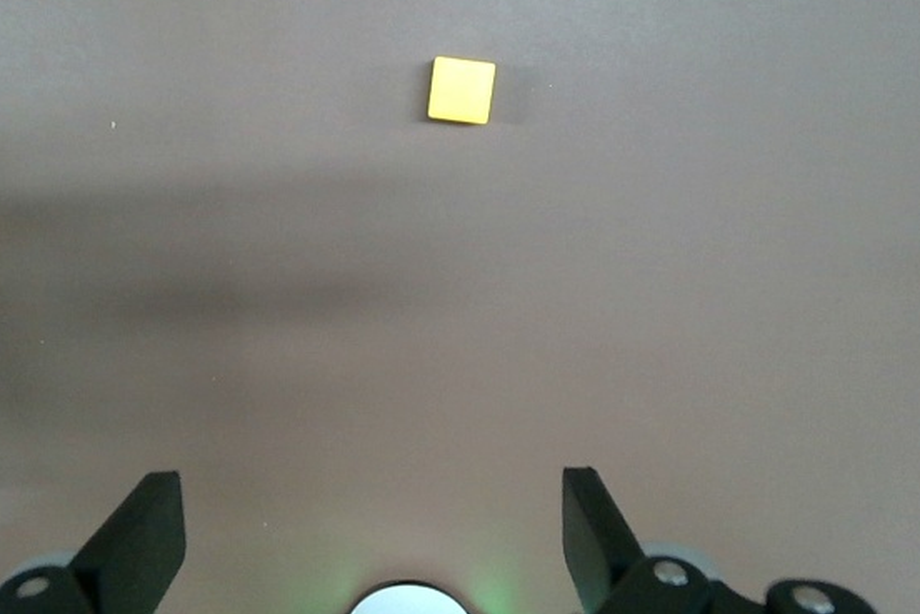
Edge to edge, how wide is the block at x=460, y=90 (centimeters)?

I'd put it at 5.2 centimeters.

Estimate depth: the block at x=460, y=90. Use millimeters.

About 539 millimeters.

